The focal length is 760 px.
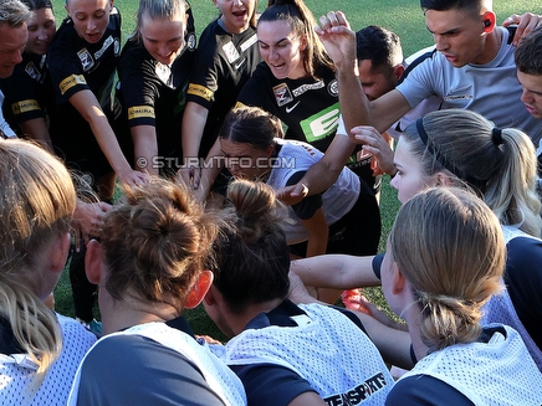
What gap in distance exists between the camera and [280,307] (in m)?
2.17

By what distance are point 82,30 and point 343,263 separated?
2.42m

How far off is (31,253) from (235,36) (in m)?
3.15

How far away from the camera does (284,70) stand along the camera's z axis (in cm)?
429

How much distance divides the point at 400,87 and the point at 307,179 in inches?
44.0

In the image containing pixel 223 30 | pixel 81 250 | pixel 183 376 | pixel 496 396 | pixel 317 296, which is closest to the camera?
pixel 183 376

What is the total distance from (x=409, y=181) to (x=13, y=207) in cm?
165

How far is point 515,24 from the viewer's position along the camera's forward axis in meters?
4.56

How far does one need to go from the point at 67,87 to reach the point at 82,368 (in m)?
3.24

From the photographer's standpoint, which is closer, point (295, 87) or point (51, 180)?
point (51, 180)

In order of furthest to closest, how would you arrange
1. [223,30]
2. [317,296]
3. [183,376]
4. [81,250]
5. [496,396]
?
[223,30] > [317,296] > [81,250] > [496,396] > [183,376]

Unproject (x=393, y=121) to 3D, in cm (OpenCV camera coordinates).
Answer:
(75, -51, 471)

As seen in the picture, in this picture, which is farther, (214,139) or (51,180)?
(214,139)

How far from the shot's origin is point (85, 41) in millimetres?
4613

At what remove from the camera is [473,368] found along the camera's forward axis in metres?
1.83

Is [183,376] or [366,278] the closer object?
[183,376]

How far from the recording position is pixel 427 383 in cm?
177

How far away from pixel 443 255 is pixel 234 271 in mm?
574

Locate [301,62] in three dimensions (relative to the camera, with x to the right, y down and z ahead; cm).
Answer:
(17, -81, 434)

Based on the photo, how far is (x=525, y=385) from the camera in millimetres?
1891

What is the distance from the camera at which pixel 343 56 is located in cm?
398

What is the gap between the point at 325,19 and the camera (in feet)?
12.9

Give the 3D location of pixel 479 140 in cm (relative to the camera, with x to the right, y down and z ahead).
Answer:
(76, -23, 283)
